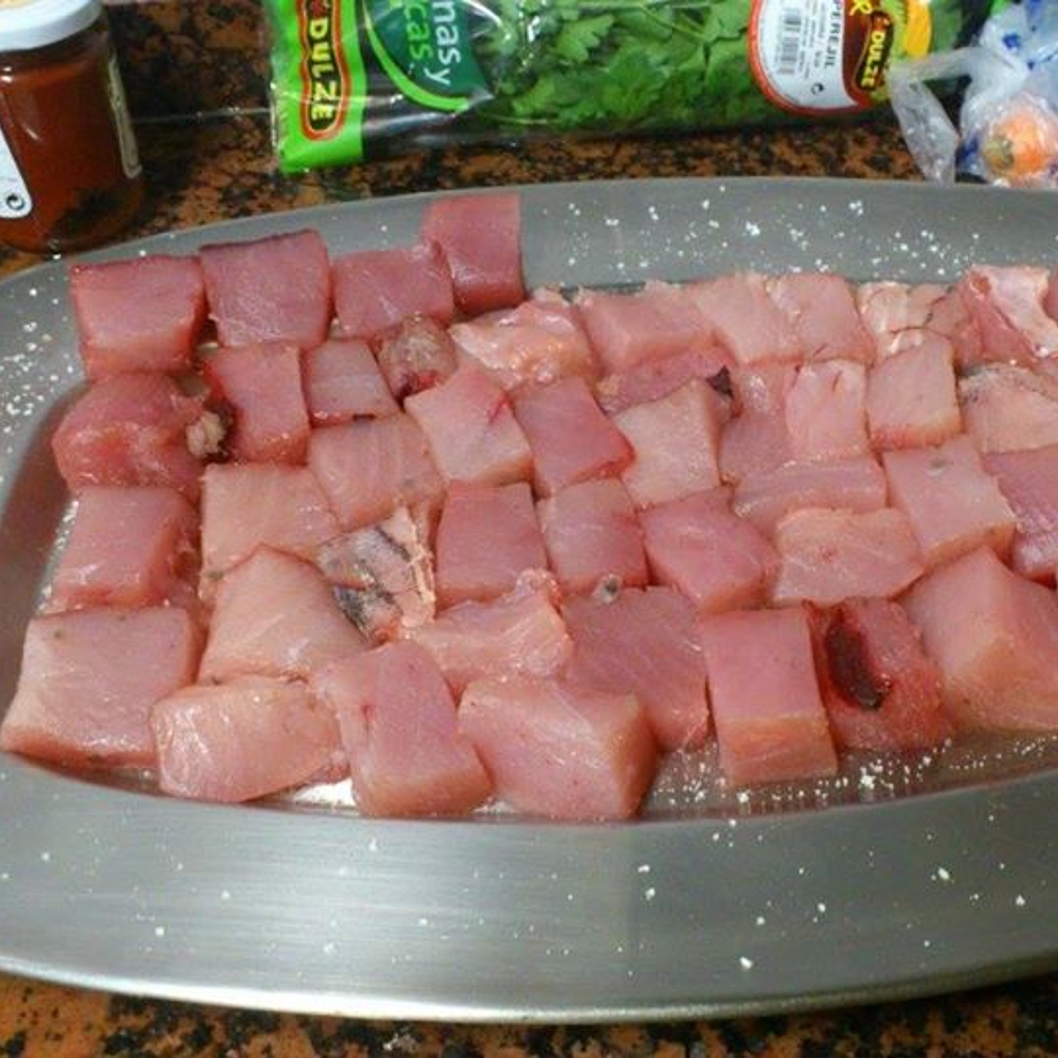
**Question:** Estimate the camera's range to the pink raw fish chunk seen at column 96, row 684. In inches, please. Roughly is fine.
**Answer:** Maybe 21 in.

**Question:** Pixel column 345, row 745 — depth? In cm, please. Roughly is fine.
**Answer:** 53 cm.

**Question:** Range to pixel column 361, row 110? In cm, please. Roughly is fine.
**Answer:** Roughly 72 cm from the viewpoint.

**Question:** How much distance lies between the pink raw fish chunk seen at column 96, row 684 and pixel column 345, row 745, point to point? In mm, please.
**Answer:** ~71 mm

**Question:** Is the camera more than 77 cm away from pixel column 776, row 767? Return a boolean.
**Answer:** false

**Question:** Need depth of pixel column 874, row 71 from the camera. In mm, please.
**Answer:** Around 737 mm.

